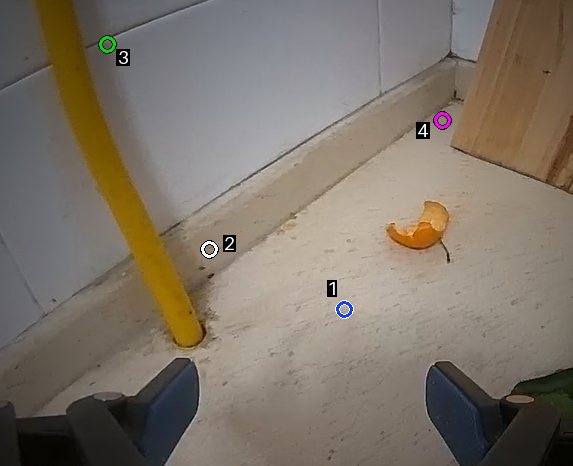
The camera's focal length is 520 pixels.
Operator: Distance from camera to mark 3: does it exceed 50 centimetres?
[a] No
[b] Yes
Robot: [a] No
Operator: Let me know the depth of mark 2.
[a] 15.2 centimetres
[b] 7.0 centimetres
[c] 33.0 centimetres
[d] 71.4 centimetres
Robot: [c] 33.0 centimetres
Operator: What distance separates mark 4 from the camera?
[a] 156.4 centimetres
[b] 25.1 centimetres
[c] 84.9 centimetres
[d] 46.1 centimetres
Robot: [d] 46.1 centimetres
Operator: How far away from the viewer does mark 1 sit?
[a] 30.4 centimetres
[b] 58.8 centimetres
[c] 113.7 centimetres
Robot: [a] 30.4 centimetres
